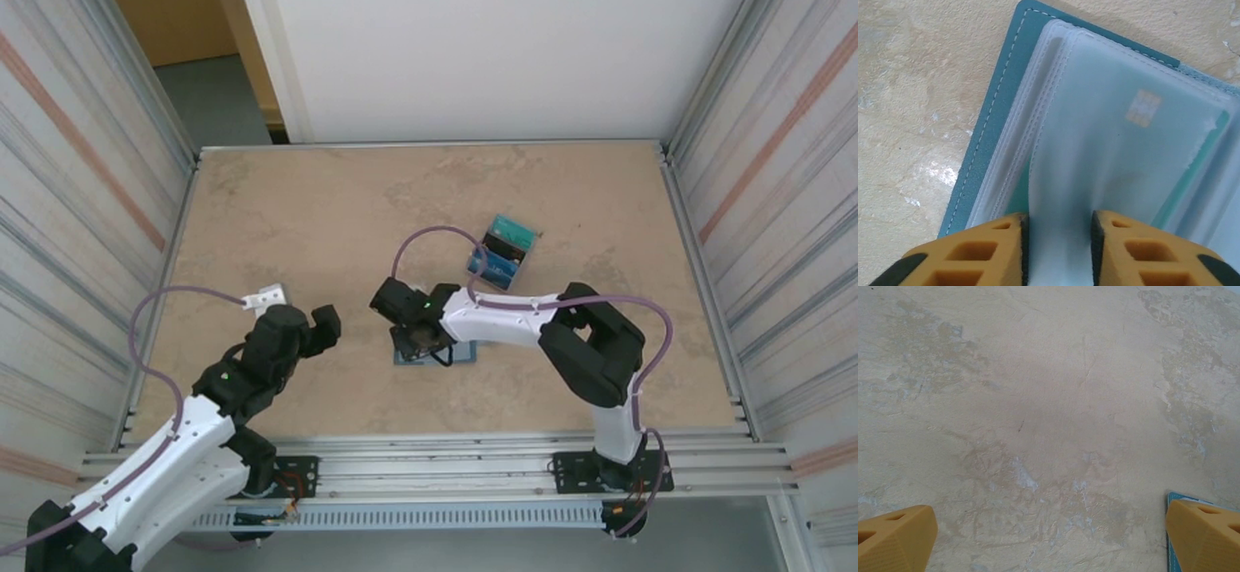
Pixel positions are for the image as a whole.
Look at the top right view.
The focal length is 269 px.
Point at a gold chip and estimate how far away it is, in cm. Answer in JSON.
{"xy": [1144, 107], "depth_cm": 8.5}
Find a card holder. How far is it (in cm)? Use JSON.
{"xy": [990, 121], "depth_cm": 9.7}
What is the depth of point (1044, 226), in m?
0.089
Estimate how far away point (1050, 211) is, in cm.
8.9
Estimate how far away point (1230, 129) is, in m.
0.087
